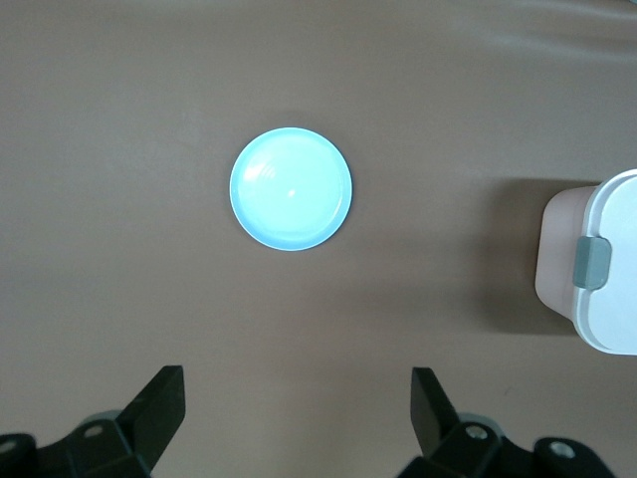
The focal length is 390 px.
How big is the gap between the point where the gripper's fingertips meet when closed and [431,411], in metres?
0.06

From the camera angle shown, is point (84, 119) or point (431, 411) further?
point (84, 119)

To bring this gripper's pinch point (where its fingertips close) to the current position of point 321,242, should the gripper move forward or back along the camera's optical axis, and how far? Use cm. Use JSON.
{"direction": "forward", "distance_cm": 45.0}

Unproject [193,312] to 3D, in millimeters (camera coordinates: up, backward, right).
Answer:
(-111, -620, -206)

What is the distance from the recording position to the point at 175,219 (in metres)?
0.60

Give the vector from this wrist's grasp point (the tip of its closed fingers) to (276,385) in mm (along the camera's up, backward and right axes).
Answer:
(-175, -476, -65)

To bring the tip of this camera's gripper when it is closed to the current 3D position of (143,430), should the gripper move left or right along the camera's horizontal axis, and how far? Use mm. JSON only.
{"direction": "left", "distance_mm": 44}

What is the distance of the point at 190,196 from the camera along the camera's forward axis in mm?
598

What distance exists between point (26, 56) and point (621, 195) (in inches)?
32.89

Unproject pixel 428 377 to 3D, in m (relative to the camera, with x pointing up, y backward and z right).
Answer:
(-0.049, -0.139, 0.038)

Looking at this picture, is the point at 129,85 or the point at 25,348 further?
the point at 25,348

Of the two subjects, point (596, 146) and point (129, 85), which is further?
point (596, 146)

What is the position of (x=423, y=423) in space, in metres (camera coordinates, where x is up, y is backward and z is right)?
(-0.063, -0.134, 0.036)

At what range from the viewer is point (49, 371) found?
62.3 cm

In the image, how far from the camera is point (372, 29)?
1.900 feet

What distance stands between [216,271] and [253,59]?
0.33 metres

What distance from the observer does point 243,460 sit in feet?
2.15

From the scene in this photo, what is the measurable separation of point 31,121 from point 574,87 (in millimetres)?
838

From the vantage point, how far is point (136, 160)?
1.932 feet

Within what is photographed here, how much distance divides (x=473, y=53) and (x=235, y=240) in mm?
469

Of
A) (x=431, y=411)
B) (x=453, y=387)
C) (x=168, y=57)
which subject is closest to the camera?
(x=431, y=411)

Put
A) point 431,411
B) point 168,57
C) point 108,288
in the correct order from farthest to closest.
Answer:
point 108,288 → point 168,57 → point 431,411

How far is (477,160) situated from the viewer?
0.61 m

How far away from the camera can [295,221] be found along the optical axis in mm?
603

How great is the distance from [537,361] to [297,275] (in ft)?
1.44

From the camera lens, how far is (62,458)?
100 mm

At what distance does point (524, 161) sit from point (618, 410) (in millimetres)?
470
